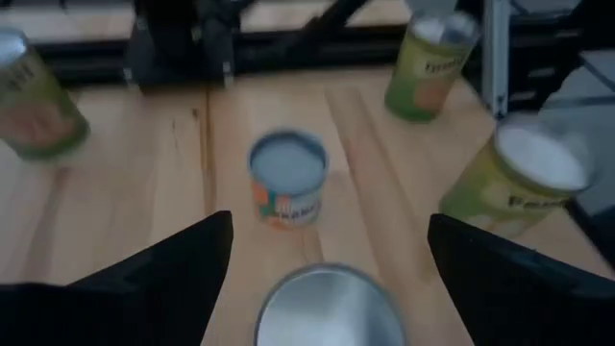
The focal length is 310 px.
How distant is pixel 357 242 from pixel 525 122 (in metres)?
0.15

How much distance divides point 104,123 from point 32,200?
10.0cm

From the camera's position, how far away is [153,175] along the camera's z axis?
29.3 centimetres

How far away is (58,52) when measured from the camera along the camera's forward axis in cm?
36.8

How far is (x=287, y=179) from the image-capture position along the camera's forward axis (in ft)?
0.77

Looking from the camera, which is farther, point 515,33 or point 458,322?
point 515,33

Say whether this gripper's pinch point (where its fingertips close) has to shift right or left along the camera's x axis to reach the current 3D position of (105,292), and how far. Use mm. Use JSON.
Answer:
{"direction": "left", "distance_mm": 45}

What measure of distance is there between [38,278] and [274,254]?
0.18 m

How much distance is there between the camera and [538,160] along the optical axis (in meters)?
0.20

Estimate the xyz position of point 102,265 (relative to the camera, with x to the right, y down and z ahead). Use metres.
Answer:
(-0.162, 0.070, 0.241)

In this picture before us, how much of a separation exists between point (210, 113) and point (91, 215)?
152 millimetres

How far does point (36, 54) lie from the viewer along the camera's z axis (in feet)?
0.88

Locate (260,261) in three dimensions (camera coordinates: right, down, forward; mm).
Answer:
(-39, 69, 251)

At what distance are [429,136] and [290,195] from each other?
0.640 ft

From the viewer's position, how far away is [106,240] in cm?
25.3

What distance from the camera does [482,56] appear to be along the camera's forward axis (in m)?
0.38

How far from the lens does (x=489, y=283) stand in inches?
3.07

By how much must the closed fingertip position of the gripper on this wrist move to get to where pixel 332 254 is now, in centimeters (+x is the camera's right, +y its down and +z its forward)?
(0.9, 4.6, 14.9)

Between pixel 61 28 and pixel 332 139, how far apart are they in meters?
0.41

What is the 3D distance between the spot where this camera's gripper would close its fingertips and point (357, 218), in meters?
0.17

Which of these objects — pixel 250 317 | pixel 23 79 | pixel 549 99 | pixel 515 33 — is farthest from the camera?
pixel 549 99

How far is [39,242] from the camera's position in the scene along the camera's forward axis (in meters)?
0.25

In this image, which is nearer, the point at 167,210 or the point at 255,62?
the point at 167,210

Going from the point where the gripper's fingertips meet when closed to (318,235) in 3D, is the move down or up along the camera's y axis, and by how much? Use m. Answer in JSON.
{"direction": "down", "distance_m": 0.032}

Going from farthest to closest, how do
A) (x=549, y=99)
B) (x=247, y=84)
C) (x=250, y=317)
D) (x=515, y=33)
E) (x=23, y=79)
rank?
(x=549, y=99) → (x=515, y=33) → (x=247, y=84) → (x=23, y=79) → (x=250, y=317)

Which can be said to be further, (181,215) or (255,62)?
(255,62)

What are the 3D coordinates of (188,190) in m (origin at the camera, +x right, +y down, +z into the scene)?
(-0.111, 0.013, 0.285)
